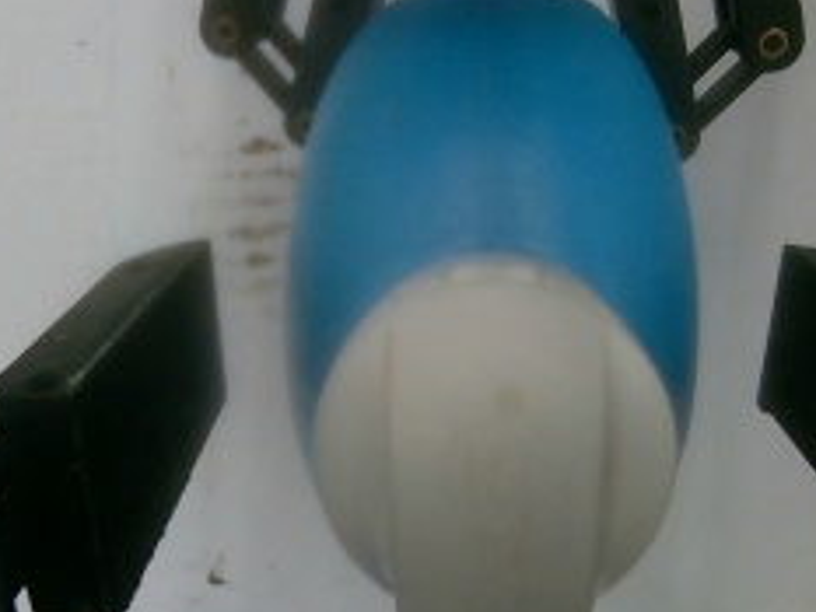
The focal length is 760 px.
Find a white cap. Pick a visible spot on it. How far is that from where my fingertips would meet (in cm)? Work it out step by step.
Where the fingertips would meet: pixel (486, 306), depth ≈ 11.2 cm
White cap: pixel (495, 449), depth ≈ 5.5 cm
Forward = object depth - fingertip depth = 5.5 - 11.2 = -5.7 cm
Right of the fingertips ≈ -0.5 cm
Down from the fingertips ≈ 0.7 cm
Straight-line distance = √(forward² + right² + down²) = √((-5.7)² + (-0.5)² + 0.7²) = 5.8 cm
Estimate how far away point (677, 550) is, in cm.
29.9
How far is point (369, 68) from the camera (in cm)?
8.1
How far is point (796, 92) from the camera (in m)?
0.285
